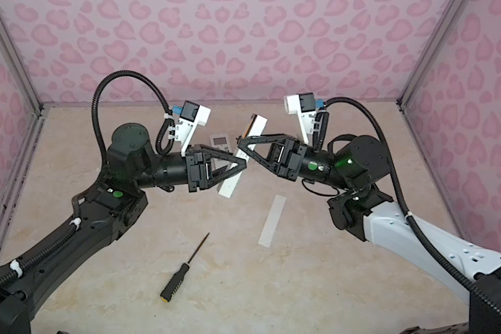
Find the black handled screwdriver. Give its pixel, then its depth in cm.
(175, 283), 85.4 cm
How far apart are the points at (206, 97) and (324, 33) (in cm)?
40.3
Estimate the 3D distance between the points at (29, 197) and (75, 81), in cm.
37.7
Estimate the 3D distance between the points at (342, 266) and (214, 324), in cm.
32.7
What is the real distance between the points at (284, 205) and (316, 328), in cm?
29.0
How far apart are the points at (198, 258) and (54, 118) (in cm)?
64.2
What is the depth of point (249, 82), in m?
1.212
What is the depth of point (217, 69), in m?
1.166
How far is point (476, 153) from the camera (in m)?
0.972
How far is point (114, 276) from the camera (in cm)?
88.5
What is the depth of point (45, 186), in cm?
103.9
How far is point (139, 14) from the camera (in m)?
1.029
